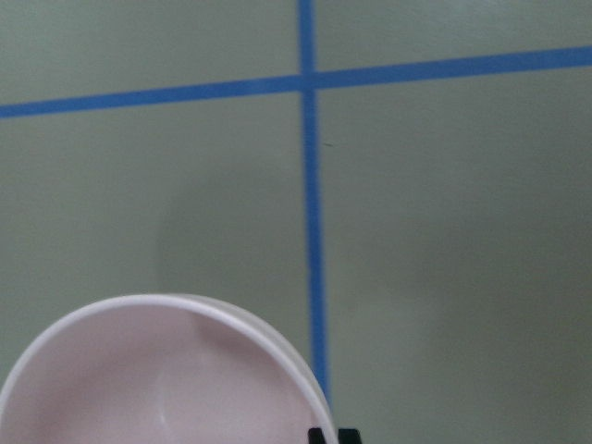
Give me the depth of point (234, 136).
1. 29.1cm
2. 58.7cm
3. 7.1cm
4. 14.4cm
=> 1
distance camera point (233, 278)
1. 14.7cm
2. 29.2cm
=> 2
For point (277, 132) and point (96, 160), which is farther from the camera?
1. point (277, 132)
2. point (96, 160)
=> 2
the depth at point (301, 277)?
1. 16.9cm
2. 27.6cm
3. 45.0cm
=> 2
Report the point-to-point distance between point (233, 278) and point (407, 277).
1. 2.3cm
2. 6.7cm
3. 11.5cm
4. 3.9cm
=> 3
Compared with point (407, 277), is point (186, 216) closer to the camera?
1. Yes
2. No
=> 2
